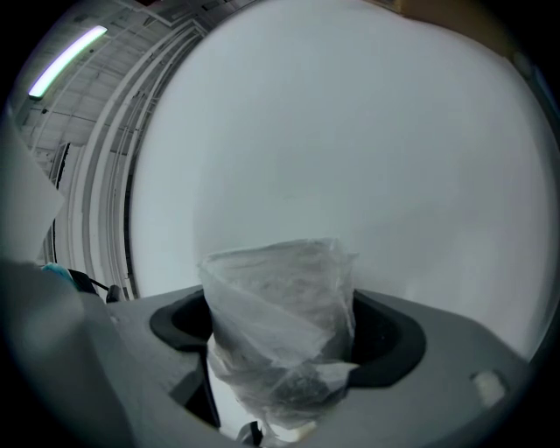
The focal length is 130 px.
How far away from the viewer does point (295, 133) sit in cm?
18.6
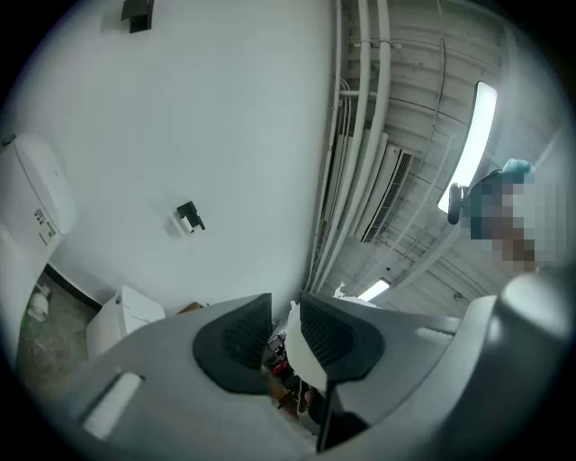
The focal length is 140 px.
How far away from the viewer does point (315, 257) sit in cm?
285.8
